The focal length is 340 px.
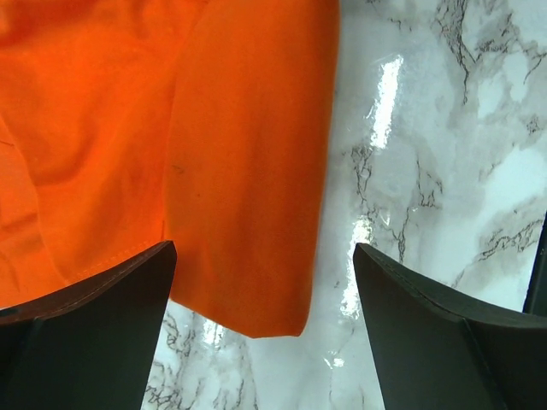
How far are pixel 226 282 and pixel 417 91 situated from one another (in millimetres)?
149

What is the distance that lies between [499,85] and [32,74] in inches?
10.17

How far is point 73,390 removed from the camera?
0.077 meters

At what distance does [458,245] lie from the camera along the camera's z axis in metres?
0.194

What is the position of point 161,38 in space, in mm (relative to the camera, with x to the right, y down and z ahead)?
(-60, -90, 176)

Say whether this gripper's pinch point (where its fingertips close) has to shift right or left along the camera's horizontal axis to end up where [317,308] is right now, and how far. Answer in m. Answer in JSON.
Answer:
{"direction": "right", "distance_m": 0.031}

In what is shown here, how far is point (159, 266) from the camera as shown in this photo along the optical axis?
0.429 feet

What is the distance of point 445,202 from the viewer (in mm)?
193

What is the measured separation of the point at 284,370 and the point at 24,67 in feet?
0.735

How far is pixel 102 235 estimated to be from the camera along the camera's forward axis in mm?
172

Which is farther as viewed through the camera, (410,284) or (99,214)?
(99,214)

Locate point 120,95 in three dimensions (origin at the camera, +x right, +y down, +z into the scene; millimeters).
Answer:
(-84, -61, 179)

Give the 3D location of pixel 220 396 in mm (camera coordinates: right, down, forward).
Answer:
(-34, 114, 202)

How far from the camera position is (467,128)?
0.622 feet

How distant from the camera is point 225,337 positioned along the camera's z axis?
0.200m

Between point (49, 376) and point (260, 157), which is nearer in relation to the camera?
point (49, 376)

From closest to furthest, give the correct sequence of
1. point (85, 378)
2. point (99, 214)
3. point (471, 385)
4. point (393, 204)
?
point (471, 385), point (85, 378), point (99, 214), point (393, 204)

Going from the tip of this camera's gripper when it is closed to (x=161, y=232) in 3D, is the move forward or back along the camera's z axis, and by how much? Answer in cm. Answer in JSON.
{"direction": "forward", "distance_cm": 2.5}

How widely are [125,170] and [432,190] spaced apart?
17.0cm

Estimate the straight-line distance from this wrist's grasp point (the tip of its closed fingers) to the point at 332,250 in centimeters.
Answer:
6.1

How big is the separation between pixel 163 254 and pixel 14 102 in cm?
12.9

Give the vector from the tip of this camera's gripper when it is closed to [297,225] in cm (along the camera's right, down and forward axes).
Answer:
(1.6, -1.2, -0.7)

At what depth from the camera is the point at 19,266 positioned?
0.629ft

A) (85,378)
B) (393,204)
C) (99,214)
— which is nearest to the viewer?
(85,378)

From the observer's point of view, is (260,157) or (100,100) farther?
(100,100)

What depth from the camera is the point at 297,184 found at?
13.8cm

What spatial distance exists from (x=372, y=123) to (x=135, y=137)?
0.129 meters
